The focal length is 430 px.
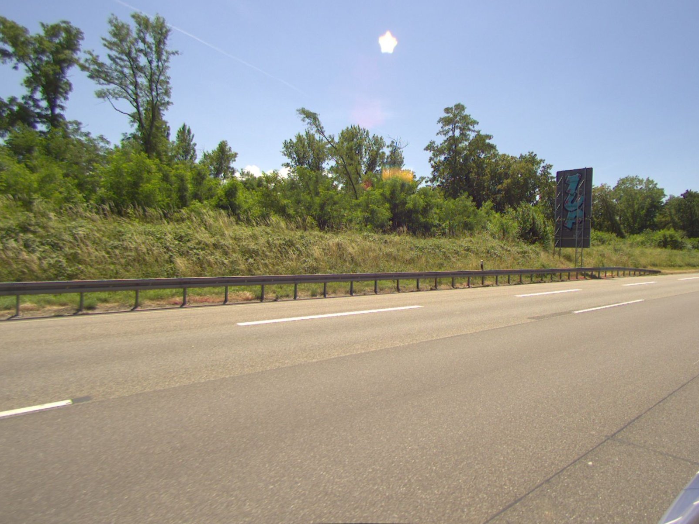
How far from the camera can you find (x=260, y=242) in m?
18.9

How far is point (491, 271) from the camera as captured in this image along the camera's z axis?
78.0 ft

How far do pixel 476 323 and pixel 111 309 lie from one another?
31.9 feet

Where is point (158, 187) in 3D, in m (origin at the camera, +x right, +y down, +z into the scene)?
(-11.21, -4.23, 25.82)

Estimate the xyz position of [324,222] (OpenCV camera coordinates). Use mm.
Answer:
(-1675, -2630, 29993)

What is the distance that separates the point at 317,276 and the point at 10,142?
988 inches

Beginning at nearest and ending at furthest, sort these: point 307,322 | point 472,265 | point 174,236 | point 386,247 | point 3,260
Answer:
point 307,322 < point 3,260 < point 174,236 < point 386,247 < point 472,265

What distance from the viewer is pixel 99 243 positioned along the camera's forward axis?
48.5ft

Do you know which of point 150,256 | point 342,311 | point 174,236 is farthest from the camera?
point 174,236

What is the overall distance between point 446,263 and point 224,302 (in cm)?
1403

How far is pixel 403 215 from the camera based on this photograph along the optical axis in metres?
31.9

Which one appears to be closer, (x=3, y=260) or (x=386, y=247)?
(x=3, y=260)

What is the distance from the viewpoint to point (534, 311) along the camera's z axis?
1171 centimetres

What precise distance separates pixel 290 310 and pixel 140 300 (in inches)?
181

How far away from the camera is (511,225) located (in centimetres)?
3902

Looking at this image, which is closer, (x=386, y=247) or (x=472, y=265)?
(x=386, y=247)

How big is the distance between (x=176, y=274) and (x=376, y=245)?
1068cm

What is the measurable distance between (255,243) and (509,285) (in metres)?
13.1

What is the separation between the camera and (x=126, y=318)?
10.7m

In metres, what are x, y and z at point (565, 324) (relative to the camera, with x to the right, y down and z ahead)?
(4.78, 1.33, 9.46)

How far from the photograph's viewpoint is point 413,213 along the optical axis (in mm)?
31449

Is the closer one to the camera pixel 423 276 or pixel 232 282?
pixel 232 282

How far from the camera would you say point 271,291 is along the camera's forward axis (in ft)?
52.7
